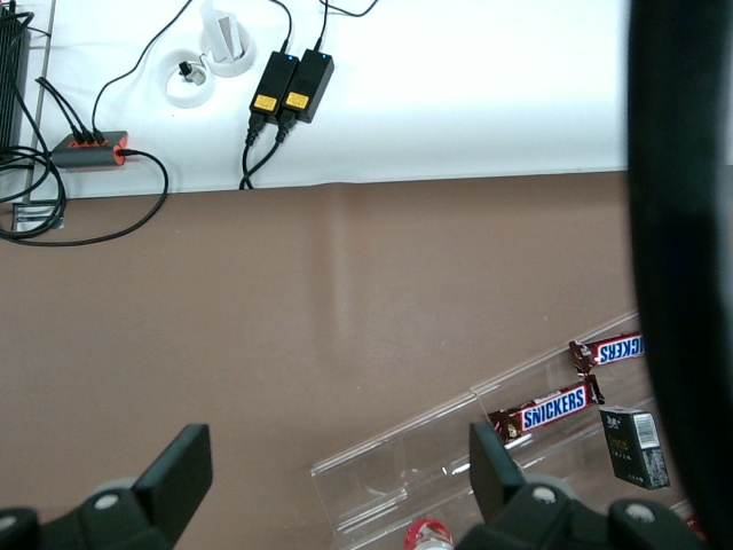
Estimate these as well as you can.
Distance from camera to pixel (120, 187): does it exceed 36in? no
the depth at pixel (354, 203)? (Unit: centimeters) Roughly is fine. 65cm
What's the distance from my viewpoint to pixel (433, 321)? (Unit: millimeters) 594mm
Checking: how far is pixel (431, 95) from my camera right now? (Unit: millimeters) 658mm
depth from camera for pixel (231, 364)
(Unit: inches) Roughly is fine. 23in
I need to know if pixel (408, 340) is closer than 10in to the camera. no
